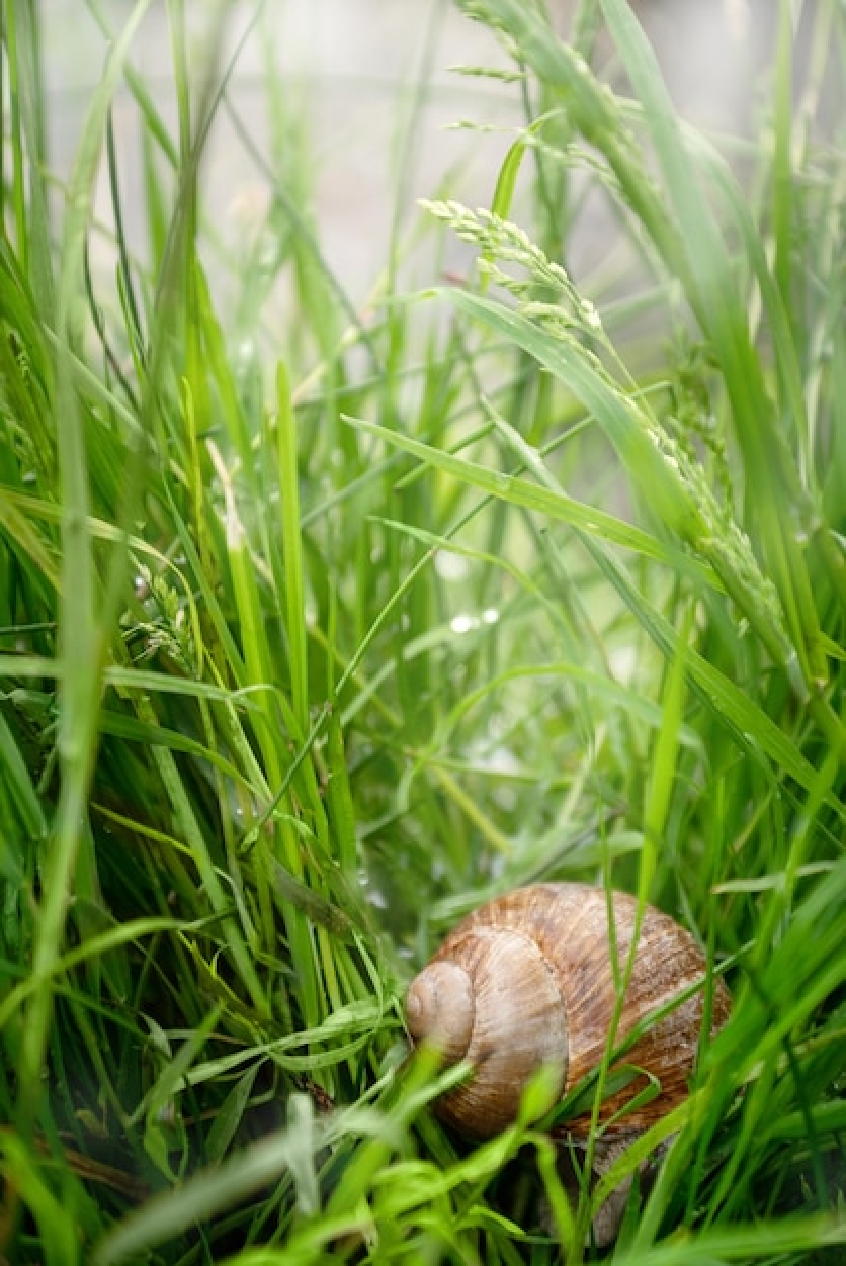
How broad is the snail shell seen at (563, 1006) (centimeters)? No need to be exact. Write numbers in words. four centimetres
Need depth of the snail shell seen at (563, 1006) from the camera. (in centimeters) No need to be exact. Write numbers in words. twenty-four centimetres
